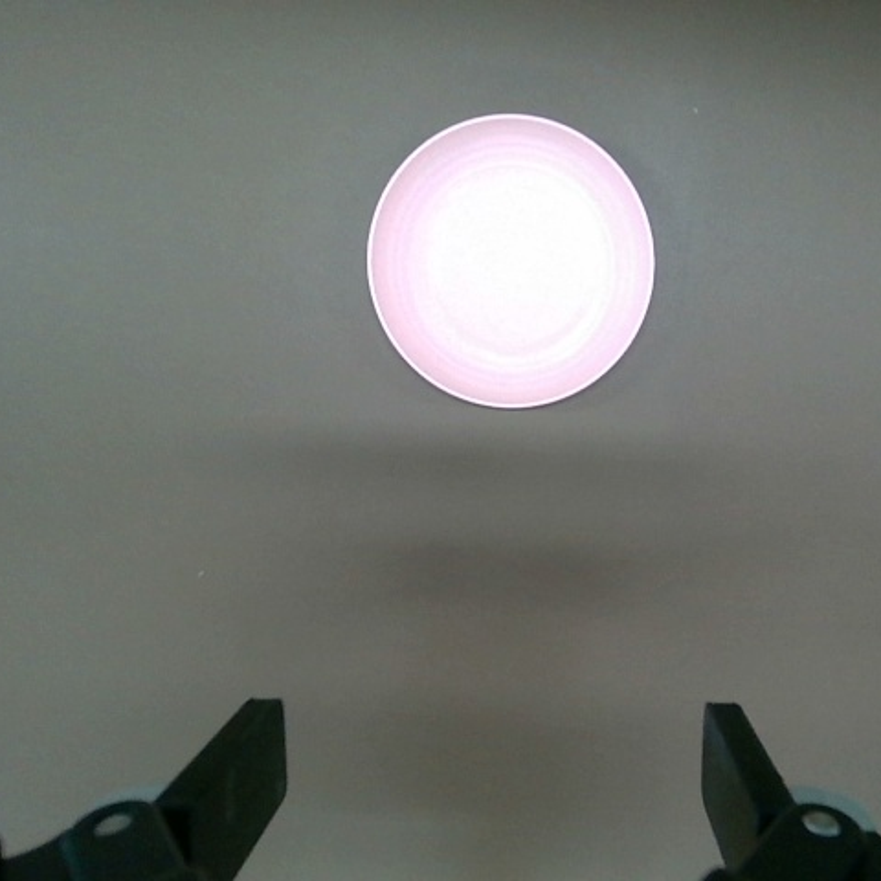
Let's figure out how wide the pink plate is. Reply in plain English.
In reality, the pink plate is 196mm wide.
